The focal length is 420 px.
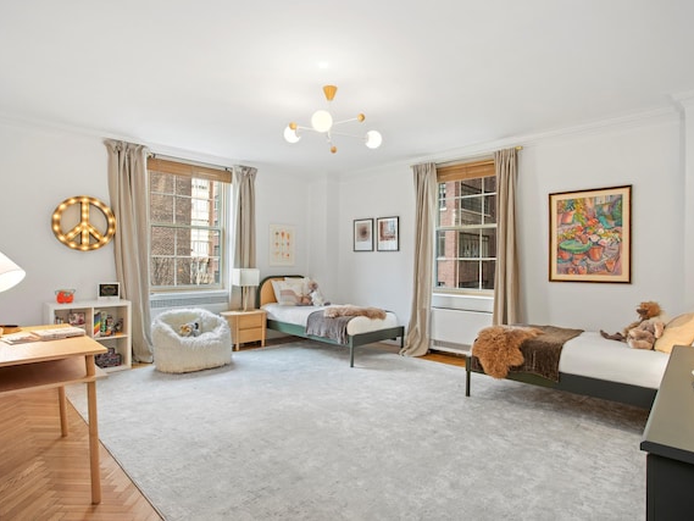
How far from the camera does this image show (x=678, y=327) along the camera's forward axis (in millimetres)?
3155

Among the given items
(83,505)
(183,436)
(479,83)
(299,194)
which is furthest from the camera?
(299,194)

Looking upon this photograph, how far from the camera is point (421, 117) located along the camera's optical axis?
4261 millimetres

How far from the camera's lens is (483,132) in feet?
15.5

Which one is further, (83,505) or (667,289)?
(667,289)

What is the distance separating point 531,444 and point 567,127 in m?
3.31

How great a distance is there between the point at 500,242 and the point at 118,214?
4.44 meters

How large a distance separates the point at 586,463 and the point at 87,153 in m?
5.46

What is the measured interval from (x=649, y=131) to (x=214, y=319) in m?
5.01

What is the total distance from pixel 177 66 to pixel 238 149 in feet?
7.80

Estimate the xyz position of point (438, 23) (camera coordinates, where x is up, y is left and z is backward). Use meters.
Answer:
(1.44, -0.56, -2.58)

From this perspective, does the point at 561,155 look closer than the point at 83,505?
No

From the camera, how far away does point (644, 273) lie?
411 cm

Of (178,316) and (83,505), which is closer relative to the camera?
(83,505)

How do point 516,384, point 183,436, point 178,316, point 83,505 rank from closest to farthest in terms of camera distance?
point 83,505 → point 183,436 → point 516,384 → point 178,316

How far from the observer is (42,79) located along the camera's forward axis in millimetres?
3458

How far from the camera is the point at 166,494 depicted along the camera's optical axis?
2.18 m

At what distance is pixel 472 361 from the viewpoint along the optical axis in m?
3.80

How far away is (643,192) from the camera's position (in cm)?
411

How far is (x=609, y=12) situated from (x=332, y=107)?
2.26m

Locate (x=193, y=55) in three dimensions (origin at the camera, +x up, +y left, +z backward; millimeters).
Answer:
(1450, 1087, -3005)

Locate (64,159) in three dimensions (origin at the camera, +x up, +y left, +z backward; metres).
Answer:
(1.10, 3.08, -4.63)

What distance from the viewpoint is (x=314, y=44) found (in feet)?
9.29
